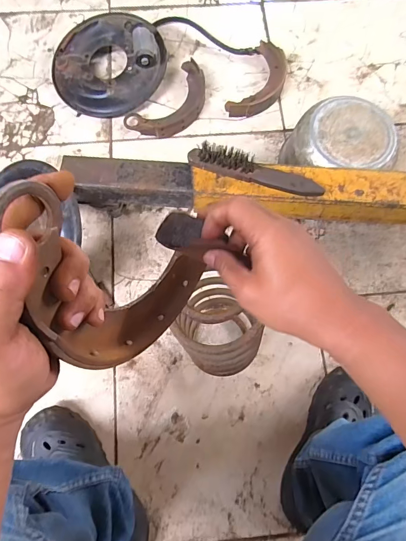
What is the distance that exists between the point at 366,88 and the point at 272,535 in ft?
3.146

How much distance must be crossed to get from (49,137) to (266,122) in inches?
19.70

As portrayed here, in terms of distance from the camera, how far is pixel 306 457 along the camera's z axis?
0.540 meters

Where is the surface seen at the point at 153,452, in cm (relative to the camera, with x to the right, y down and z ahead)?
(-8.9, 32.5, 65.9)

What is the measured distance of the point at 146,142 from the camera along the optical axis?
83.2 cm

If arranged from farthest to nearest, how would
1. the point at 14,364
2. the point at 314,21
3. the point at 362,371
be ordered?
1. the point at 314,21
2. the point at 362,371
3. the point at 14,364

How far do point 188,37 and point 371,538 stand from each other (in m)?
1.025

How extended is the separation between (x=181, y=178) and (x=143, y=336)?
0.393 metres

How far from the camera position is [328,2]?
94.7 cm

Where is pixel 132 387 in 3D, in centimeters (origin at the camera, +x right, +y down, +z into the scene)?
(-13.2, 21.9, 69.2)

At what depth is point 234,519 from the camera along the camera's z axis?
63.1 cm

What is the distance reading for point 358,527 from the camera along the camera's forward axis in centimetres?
31.3

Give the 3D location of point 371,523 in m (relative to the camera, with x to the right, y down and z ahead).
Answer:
(0.141, 0.212, 0.309)

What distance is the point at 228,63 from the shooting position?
0.903m

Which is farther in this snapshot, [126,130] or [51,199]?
[126,130]

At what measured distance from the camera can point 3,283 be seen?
15.8 cm

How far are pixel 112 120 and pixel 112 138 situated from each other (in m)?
0.048

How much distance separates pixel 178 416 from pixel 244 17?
963mm

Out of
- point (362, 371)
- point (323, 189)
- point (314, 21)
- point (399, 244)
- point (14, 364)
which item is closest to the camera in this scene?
point (14, 364)

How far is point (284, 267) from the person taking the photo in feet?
0.816

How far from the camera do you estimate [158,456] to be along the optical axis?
25.88 inches

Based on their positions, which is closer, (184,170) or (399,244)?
(184,170)
